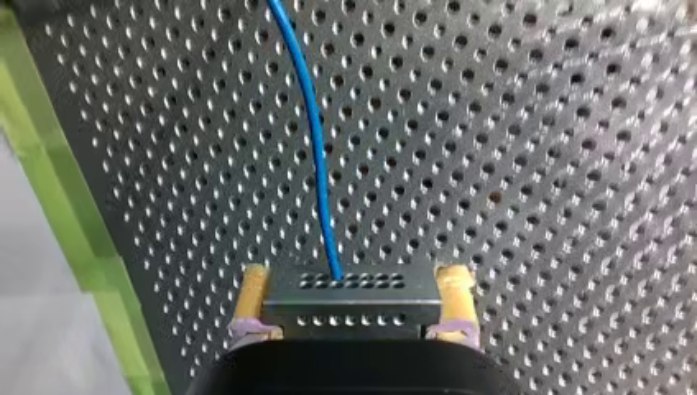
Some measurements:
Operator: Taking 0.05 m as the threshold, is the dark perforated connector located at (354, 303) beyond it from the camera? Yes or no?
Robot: yes
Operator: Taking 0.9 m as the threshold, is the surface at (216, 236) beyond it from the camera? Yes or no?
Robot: no
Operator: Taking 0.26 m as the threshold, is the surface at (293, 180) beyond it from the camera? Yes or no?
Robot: yes
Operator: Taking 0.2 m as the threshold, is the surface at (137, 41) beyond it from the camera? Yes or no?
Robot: yes
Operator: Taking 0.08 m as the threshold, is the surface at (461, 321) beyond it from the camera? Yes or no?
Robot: yes
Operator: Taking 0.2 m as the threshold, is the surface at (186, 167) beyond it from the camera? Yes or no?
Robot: yes
